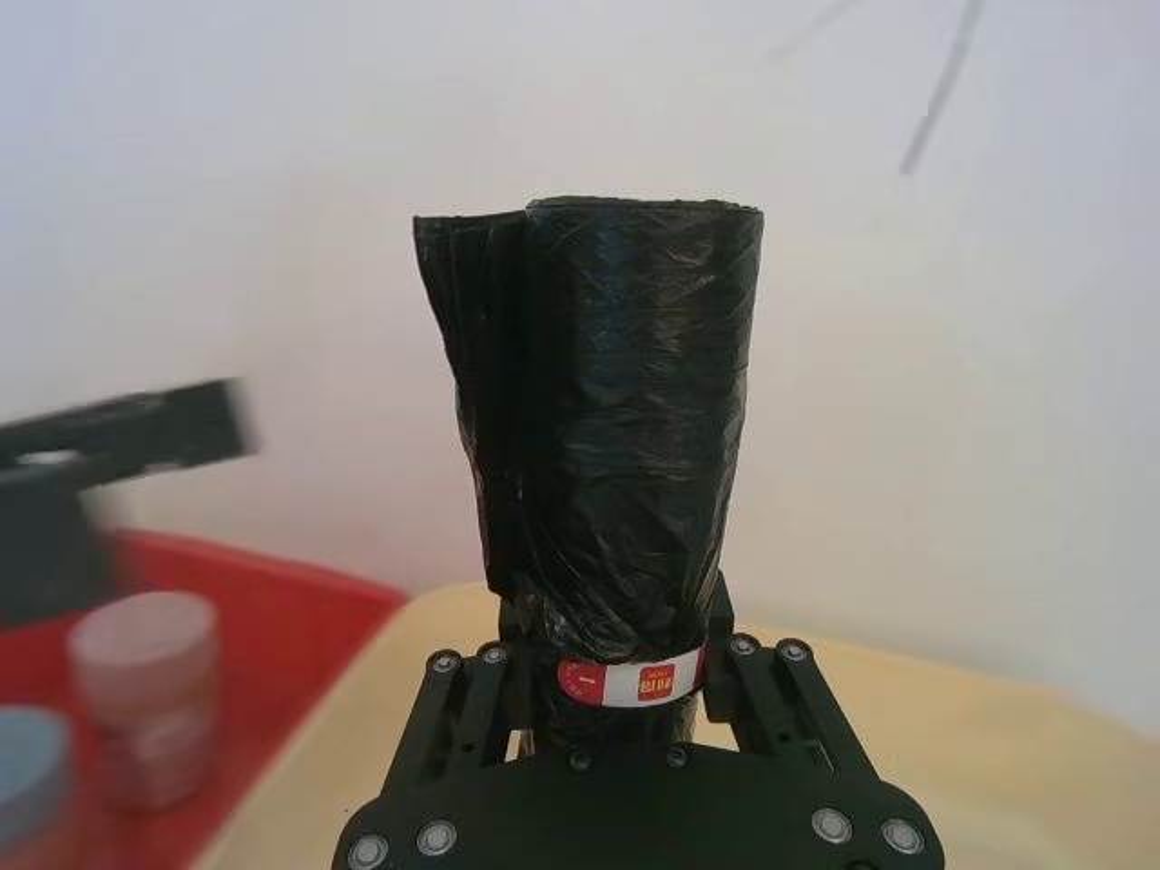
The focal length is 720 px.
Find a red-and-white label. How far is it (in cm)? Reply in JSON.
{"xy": [629, 680], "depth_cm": 13.1}
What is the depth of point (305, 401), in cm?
42.5
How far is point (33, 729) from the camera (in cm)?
23.8
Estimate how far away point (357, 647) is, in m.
0.364
